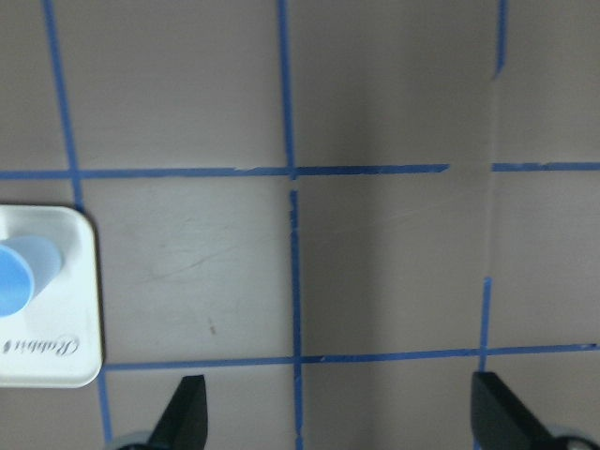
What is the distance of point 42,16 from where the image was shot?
0.446 m

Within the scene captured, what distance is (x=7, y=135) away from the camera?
1.532ft

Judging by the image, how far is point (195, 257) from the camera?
1.671 ft

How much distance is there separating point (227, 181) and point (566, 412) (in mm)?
550

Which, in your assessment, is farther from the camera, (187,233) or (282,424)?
(282,424)

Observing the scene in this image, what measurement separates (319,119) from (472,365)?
0.370 m

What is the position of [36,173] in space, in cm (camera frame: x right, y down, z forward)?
(-29.3, -5.8, 47.7)

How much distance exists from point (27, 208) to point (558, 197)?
0.617m

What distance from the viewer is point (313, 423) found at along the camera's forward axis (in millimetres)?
566

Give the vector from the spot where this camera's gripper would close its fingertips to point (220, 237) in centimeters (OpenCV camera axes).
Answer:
(-10.8, -4.5, 34.7)

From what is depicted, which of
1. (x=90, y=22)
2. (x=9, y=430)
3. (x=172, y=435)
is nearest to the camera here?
(x=172, y=435)

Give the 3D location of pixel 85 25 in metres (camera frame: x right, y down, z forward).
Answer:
(-0.226, -0.209, 0.451)

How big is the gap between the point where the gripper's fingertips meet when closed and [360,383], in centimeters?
42.9

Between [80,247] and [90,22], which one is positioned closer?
[90,22]

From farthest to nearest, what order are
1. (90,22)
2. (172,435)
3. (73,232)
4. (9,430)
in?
1. (9,430)
2. (73,232)
3. (90,22)
4. (172,435)

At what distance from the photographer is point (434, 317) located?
0.547 meters

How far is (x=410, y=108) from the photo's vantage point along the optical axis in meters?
0.493

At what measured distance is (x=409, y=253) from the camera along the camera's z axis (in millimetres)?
528

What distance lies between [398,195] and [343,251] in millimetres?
93

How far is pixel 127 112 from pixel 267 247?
0.703ft

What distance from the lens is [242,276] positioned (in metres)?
0.518

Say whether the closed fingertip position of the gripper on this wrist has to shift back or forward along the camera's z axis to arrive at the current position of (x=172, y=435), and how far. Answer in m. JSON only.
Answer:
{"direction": "back", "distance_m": 0.049}

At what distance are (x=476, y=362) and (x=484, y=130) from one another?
29.4 centimetres

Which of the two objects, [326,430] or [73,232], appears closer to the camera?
[73,232]

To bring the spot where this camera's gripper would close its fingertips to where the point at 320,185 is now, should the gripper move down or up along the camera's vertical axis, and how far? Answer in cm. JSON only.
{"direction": "up", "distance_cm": 10.6}

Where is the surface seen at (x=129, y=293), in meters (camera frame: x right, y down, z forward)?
(-0.204, 0.079, 0.513)

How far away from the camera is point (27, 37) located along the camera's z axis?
1.474 ft
